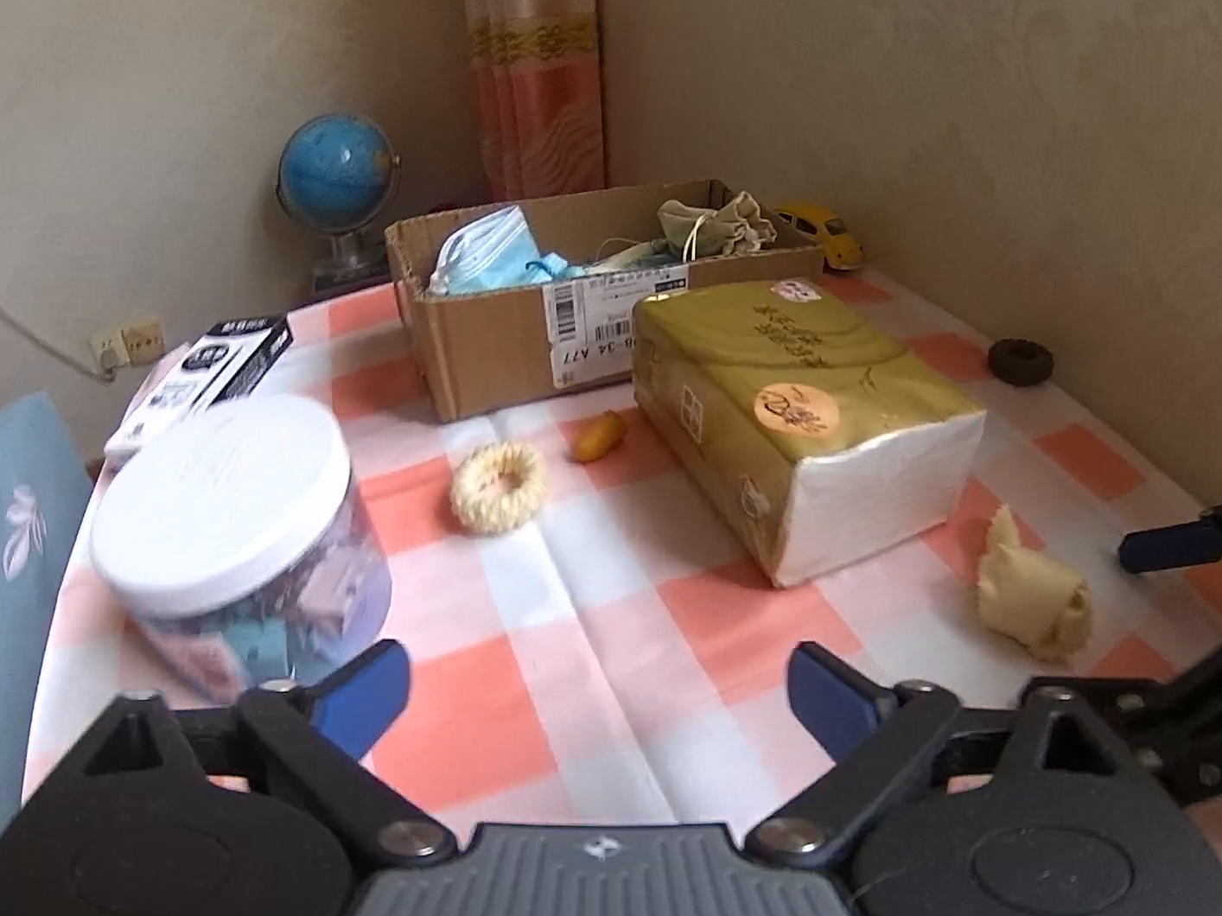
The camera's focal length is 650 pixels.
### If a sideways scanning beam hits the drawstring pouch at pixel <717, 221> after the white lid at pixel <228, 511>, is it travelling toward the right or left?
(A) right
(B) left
(A)

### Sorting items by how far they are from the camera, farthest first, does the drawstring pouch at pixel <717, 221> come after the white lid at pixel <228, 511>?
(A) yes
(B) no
(B)

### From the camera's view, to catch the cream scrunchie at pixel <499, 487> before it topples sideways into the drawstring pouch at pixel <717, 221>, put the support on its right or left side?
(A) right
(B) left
(A)

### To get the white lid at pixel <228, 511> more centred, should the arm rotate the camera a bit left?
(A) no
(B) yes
(B)

